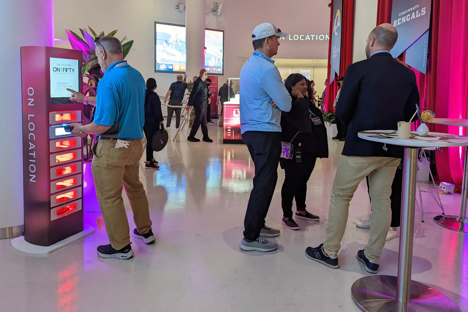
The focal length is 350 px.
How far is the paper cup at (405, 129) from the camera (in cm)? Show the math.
Edges: (404, 121), (404, 139)
True size ≈ 9.3 cm
Size in pixels = 139 - 121 = 18 px
Depth = focal length · true size / size in pixels = 350 · 9.3 / 18 = 180.8 cm
